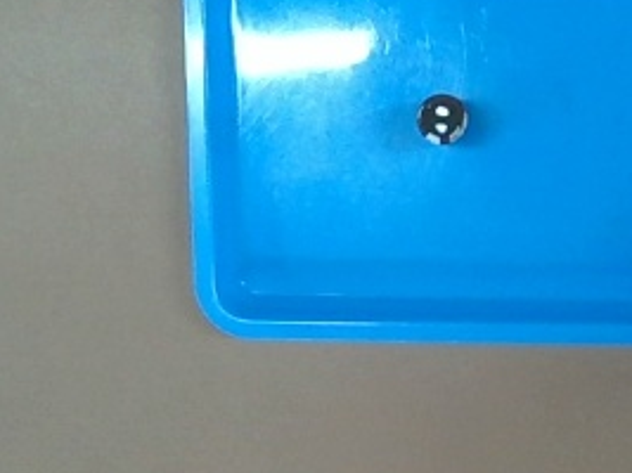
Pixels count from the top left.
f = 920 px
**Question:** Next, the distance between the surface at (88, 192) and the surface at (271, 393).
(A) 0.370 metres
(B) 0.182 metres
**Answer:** (B) 0.182 metres

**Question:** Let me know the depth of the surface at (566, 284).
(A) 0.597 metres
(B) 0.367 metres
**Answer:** (A) 0.597 metres

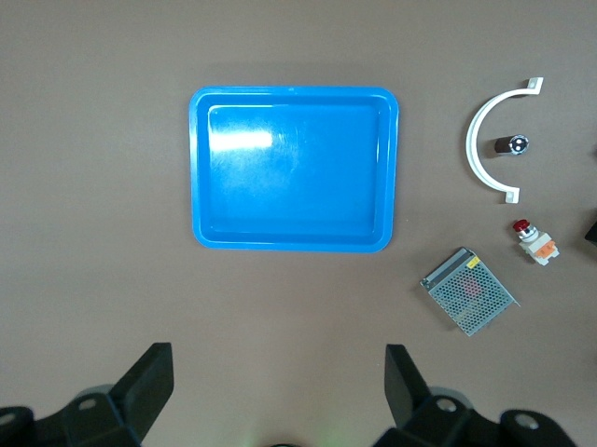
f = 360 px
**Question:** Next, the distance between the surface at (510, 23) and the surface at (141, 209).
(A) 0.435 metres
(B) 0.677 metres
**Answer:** (B) 0.677 metres

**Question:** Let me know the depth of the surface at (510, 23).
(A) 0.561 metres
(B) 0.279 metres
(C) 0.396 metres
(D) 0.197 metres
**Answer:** (A) 0.561 metres

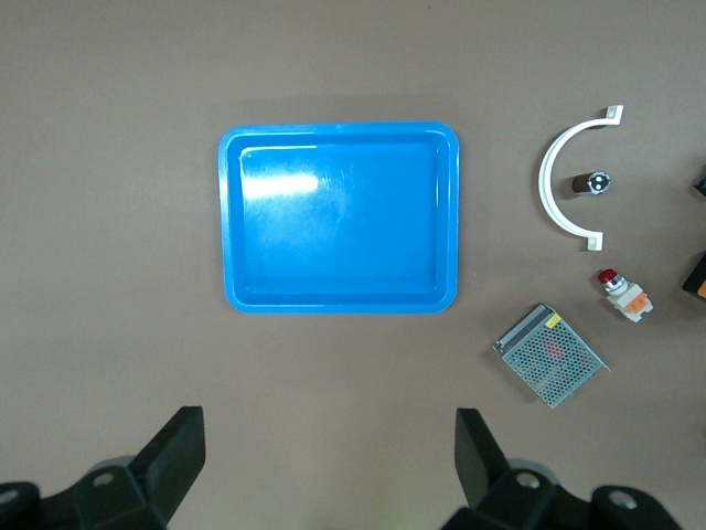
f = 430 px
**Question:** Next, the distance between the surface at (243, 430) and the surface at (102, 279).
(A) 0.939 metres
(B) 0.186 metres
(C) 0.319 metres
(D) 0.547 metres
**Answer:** (C) 0.319 metres

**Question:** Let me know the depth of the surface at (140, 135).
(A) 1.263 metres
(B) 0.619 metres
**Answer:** (B) 0.619 metres

